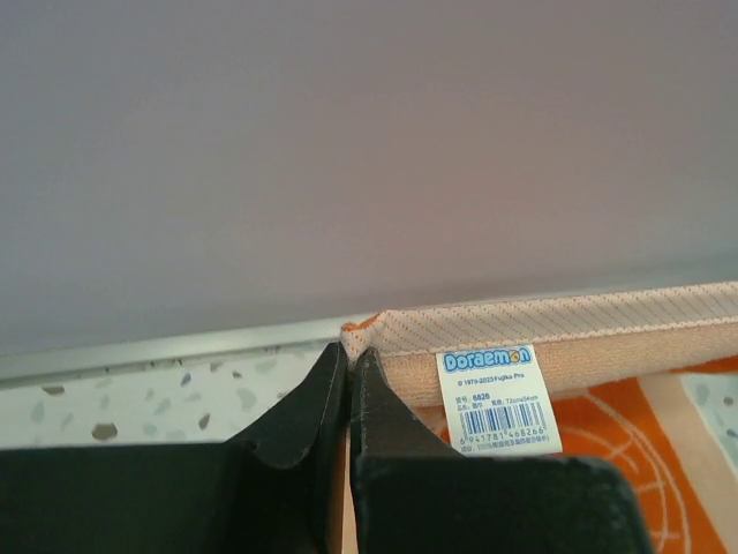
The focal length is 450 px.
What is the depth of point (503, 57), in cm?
22.7
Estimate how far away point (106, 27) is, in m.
0.182
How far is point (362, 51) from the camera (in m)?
0.211
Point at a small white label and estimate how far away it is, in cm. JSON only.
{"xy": [496, 395], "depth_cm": 14.4}
